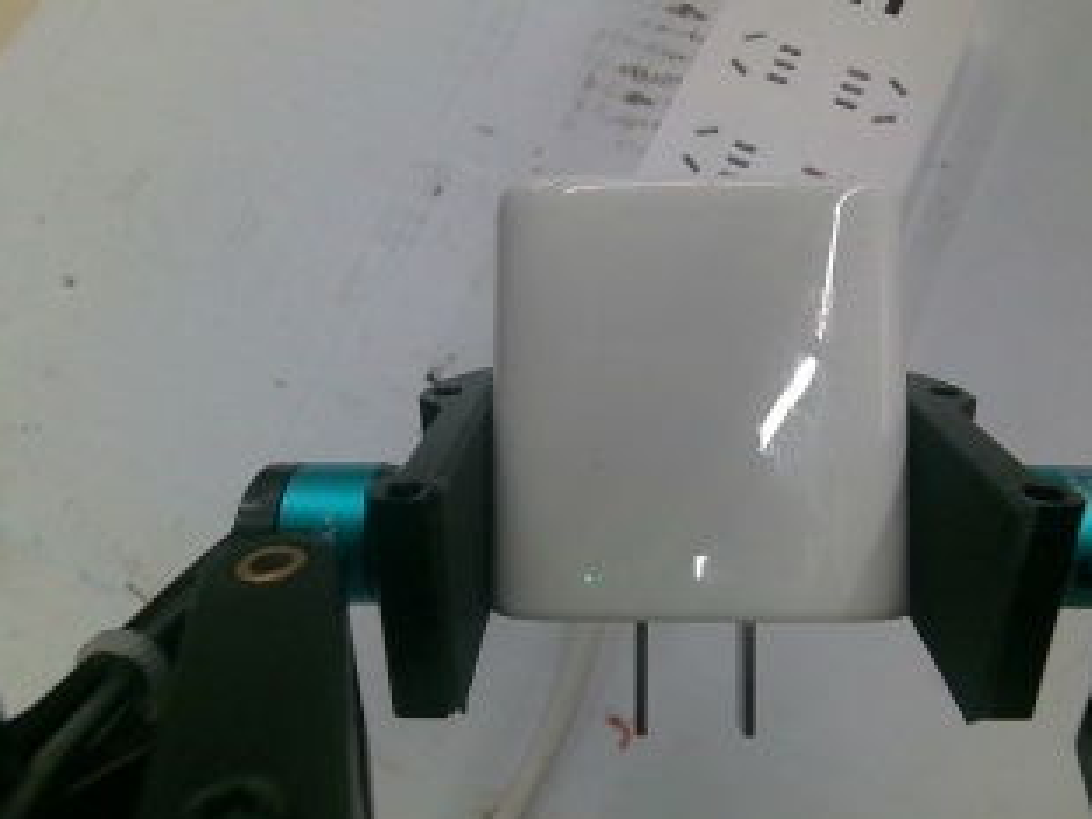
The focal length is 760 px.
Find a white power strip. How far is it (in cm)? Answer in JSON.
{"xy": [813, 96], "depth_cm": 26.2}
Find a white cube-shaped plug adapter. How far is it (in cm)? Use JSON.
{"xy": [761, 470], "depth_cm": 8.6}
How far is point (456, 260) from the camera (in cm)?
28.7
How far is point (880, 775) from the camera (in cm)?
23.4
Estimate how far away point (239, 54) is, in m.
0.317
